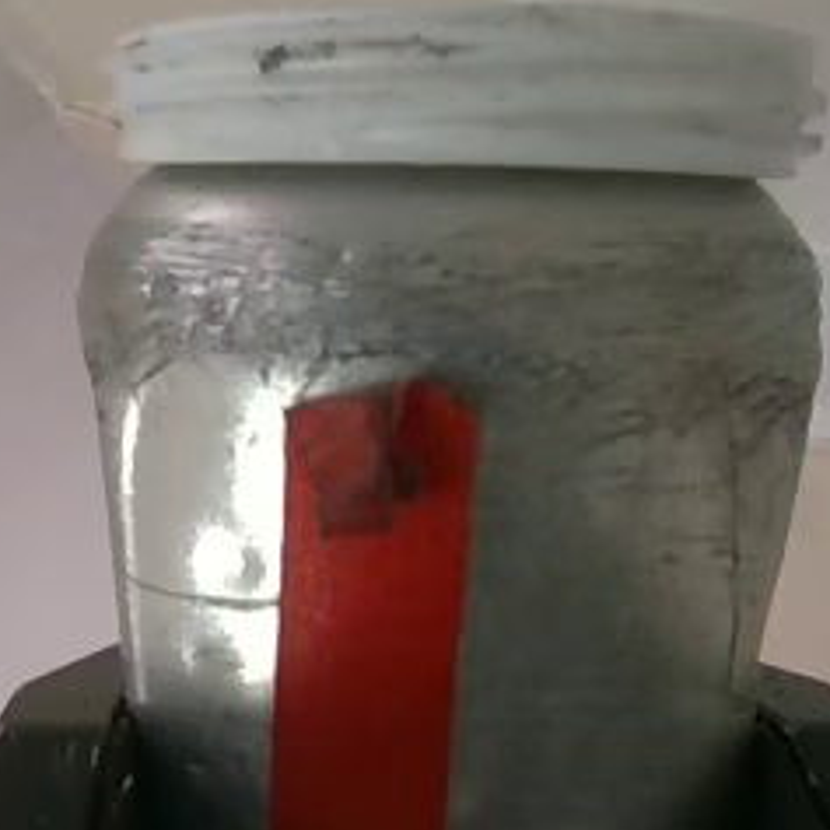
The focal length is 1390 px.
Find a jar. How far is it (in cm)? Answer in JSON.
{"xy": [439, 464], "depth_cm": 6.6}
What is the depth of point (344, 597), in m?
0.068
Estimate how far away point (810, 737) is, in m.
0.078
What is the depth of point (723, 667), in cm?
7.5
